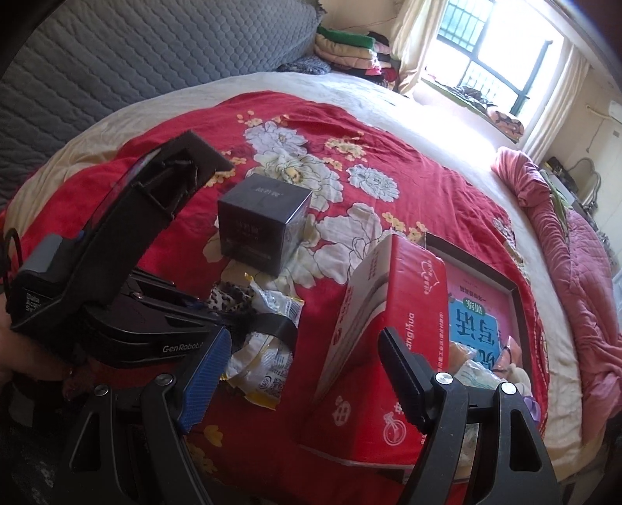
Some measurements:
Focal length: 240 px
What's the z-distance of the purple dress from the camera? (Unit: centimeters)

not in the image

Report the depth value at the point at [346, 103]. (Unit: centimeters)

77.0 cm

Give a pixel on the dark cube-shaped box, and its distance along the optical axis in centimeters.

[260, 229], 22.0 cm

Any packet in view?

yes

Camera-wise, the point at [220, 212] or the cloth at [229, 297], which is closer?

the cloth at [229, 297]

